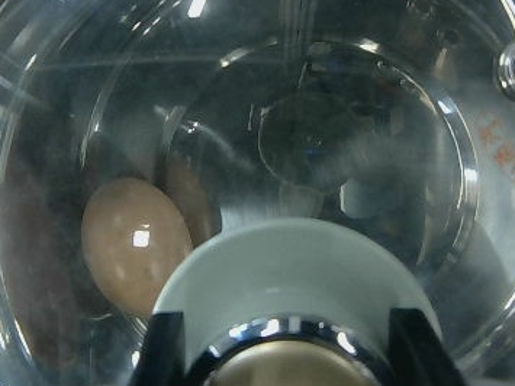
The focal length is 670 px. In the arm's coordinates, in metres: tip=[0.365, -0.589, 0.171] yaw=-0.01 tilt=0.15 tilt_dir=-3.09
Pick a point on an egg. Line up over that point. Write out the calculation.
Egg: pixel (135, 231)
Where the gripper would land: (284, 347)
Gap right in the image ≈ -0.063 m
Gap up in the image ≈ 0.000 m
Image right, in the arm's axes = (cos(yaw), sin(yaw)) = (cos(-0.01), sin(-0.01)) = (1.000, -0.010)
Image up, in the arm's axes = (-sin(yaw), cos(yaw)) = (0.010, 1.000)
Move = gap right · image right + gap up · image up = -0.063 · (1.000, -0.010) + 0.000 · (0.010, 1.000) = (-0.063, 0.001) m
New position = tip + move = (0.365, -0.589) + (-0.063, 0.001) = (0.302, -0.588) m
Length of the move = √((-0.063)² + 0.001²) = 0.063 m
Lined up before moving (within 0.02 m)? 0.063 ≥ 0.02, so no
